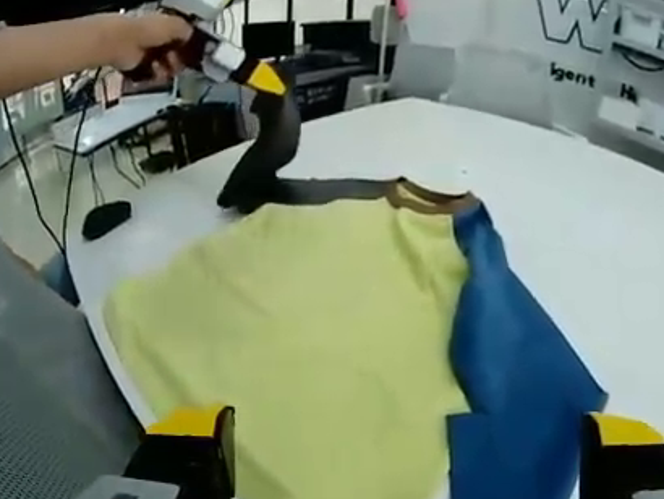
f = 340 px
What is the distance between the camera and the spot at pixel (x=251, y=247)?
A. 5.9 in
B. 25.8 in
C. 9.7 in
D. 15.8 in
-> D
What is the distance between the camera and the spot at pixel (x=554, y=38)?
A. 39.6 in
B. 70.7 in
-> B
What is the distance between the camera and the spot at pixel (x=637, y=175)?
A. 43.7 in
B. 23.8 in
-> B
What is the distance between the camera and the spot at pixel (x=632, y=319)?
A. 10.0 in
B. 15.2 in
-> A
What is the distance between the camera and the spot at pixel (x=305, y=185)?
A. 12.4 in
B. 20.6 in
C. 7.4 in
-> B
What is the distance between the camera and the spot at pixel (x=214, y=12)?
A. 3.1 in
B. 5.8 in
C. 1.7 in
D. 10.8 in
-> D
